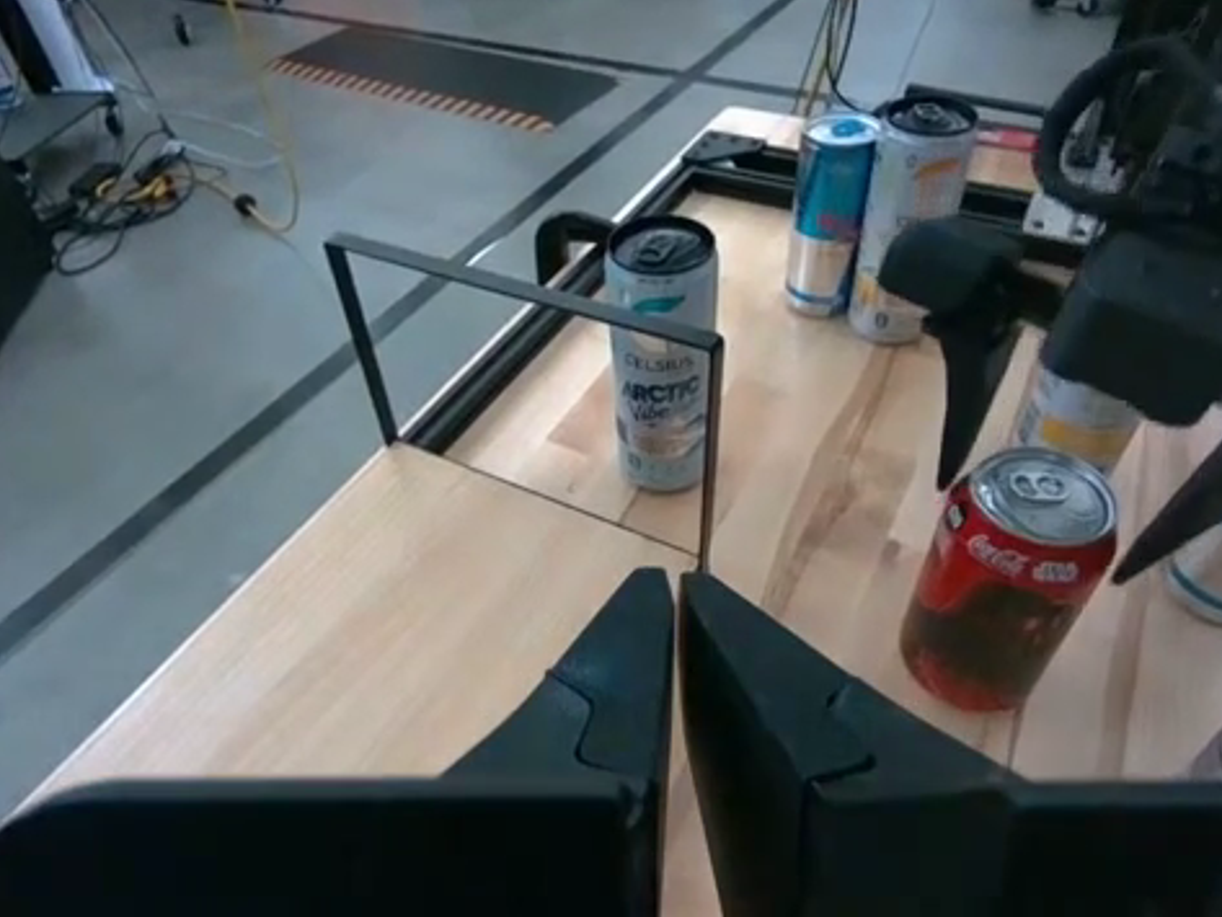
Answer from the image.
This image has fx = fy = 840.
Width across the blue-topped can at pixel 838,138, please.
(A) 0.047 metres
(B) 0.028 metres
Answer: (A) 0.047 metres
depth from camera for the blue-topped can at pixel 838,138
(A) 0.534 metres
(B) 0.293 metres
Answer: (A) 0.534 metres
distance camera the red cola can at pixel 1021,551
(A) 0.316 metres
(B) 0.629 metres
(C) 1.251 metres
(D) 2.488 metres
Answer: (A) 0.316 metres
